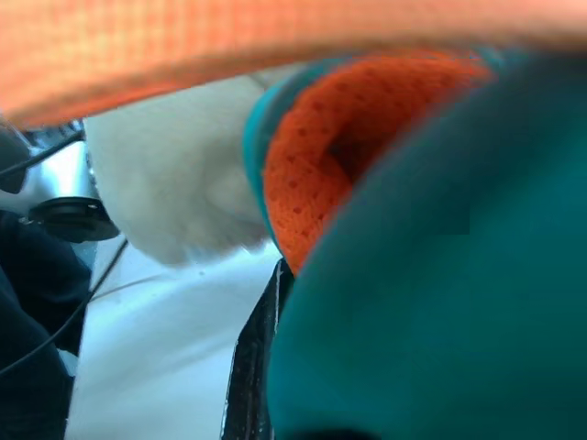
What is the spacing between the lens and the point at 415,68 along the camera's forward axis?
0.184ft

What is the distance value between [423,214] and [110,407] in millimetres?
315

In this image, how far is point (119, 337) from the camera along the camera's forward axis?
1.078 feet

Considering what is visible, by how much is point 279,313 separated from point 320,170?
0.089 feet

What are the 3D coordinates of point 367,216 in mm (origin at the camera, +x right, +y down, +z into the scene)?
(11, 0, 50)

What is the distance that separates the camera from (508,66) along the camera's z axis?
43 mm

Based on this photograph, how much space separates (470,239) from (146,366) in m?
0.317

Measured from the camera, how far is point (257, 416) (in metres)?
0.061

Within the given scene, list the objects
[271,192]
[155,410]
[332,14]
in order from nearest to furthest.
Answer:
1. [332,14]
2. [271,192]
3. [155,410]

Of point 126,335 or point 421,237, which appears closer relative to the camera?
point 421,237

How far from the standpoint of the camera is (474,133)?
0.045 metres

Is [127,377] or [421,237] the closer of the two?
[421,237]

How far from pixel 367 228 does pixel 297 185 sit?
15 millimetres

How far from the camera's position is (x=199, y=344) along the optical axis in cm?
31.0

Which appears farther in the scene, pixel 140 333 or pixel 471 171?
pixel 140 333

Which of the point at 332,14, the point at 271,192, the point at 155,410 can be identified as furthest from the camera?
the point at 155,410

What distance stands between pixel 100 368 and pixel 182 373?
7.7 cm

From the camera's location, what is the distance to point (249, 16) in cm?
3.6

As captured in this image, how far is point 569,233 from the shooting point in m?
0.040

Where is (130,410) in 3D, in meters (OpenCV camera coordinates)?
(-0.121, 0.146, 0.273)

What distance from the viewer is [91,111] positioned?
4.6cm

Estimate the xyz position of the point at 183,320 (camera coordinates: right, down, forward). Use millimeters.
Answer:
(-97, 93, 333)
